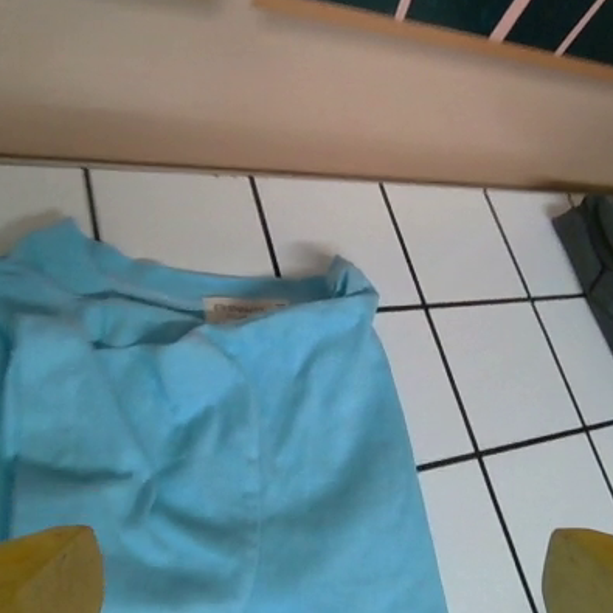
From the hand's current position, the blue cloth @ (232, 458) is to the left.
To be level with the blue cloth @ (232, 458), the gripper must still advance 6.9 in.
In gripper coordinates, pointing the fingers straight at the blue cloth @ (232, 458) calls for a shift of 1.7 in left and 4.6 in down.
